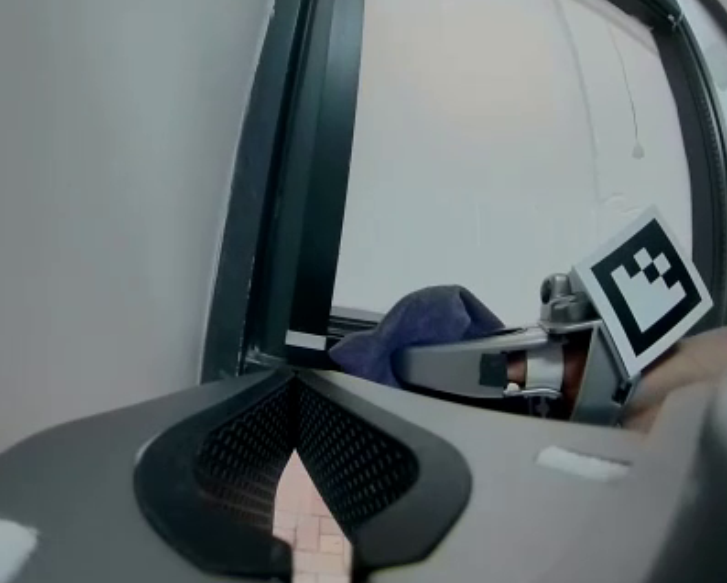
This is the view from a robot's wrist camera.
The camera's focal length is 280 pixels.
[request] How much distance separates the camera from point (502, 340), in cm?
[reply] 16.6 cm from the camera.
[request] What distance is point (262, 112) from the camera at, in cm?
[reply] About 19.1 cm from the camera.
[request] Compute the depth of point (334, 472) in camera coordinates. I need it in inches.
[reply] About 3.6 in.
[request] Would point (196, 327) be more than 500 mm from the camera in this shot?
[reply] No.
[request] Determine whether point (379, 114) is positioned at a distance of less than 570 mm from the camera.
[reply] Yes.
